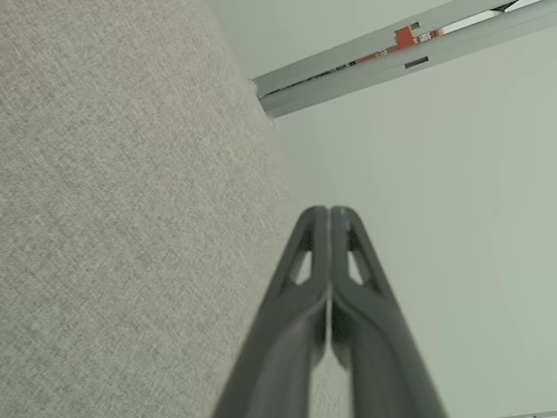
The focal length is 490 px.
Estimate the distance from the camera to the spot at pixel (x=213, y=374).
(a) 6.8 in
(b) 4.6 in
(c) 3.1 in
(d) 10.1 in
(d) 10.1 in
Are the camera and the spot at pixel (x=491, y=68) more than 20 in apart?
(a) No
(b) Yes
(b) Yes
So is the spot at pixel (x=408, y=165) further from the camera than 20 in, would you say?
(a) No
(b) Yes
(b) Yes
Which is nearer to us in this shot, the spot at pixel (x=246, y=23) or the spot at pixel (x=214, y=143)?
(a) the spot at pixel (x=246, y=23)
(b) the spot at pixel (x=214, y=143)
(b) the spot at pixel (x=214, y=143)
